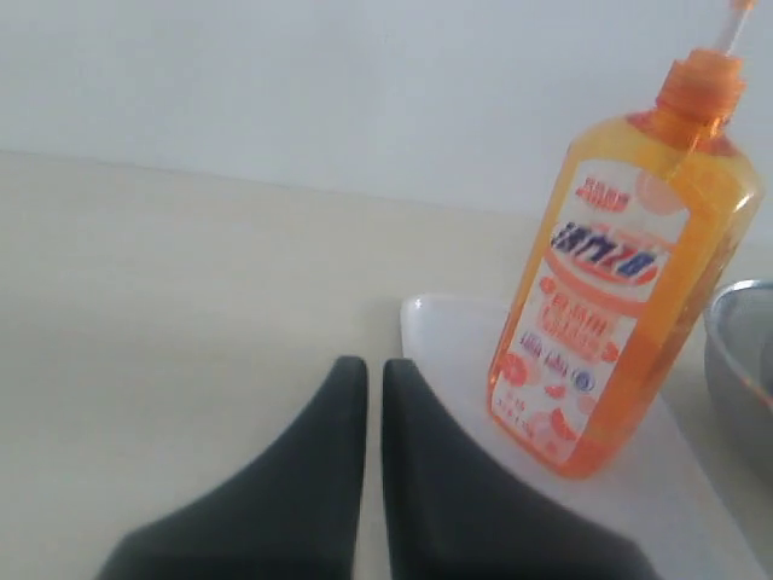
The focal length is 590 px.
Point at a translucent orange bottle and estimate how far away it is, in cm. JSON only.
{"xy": [656, 199], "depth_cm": 29.3}
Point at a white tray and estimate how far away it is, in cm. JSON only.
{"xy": [654, 496], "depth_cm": 38.0}
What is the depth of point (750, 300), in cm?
48.3
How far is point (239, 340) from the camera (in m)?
0.45
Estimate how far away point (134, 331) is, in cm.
43.6
